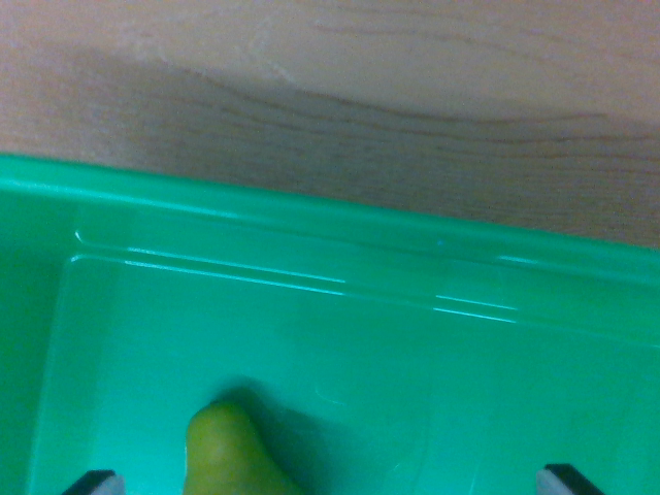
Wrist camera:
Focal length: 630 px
Seen from the camera, the spot at column 176, row 28 lies at a depth of 33.6 centimetres.
Judging by eye, the spot at column 532, row 162 is 32.5 centimetres from the camera.
The distance between the lens and the spot at column 624, row 428 is 31.3 centimetres.
From the viewpoint of this photo, the spot at column 253, row 264 is 32.0 centimetres away.
Looking through the camera, the spot at column 519, row 466 is about 31.5 centimetres away.
The real-world distance between the spot at column 253, row 264 and the spot at column 532, row 162 is approximately 15.3 centimetres.
Along the camera's viewing axis, the spot at column 397, row 174 is 32.8 centimetres out.
